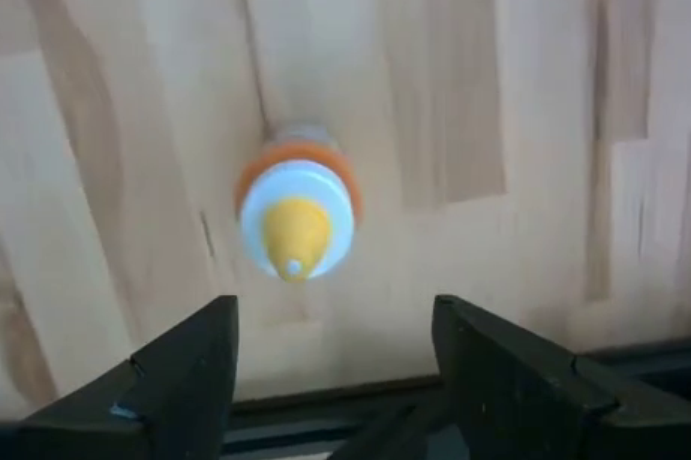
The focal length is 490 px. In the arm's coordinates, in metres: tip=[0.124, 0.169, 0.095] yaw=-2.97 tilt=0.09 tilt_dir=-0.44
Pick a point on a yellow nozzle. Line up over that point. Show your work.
Yellow nozzle: pixel (297, 227)
Going straight down, the gripper lands at: (345, 209)
Offset right in the picture: about -0.015 m
Offset up in the picture: about 0.012 m, ignoring height (the point only appears below the landing spot because of the viewpoint)
Picture right, in the arm's axes = (cos(yaw), sin(yaw)) = (cos(-2.97), sin(-2.97)) = (-0.985, -0.171)
Picture up, in the arm's axes = (-sin(yaw), cos(yaw)) = (0.171, -0.985)
Move = offset right * picture right + offset up * picture up = -0.015 * (-0.985, -0.171) + 0.012 * (0.171, -0.985) = (0.017, -0.009) m
Target = tip + move = (0.124, 0.169) + (0.017, -0.009) = (0.141, 0.160) m
Length of the move = sqrt(0.017^2 + (-0.009)^2) = 0.019 m
Lined up to begin with (within 0.02 m)? 0.019 < 0.02, so yes
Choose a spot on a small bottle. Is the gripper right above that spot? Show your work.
Small bottle: pixel (297, 191)
Going straight down, the gripper lands at: (345, 209)
Offset right in the picture: about -0.016 m
Offset up in the picture: about 0.020 m
Picture right, in the arm's axes = (cos(yaw), sin(yaw)) = (cos(-2.97), sin(-2.97)) = (-0.985, -0.171)
Picture up, in the arm's axes = (-sin(yaw), cos(yaw)) = (0.171, -0.985)
Move = offset right * picture right + offset up * picture up = -0.016 * (-0.985, -0.171) + 0.020 * (0.171, -0.985) = (0.019, -0.017) m
Target = tip + move = (0.124, 0.169) + (0.019, -0.017) = (0.143, 0.152) m
Length of the move = sqrt(0.019^2 + (-0.017)^2) = 0.025 m
Lined up (within 0.02 m)? 0.025 >= 0.02, so no
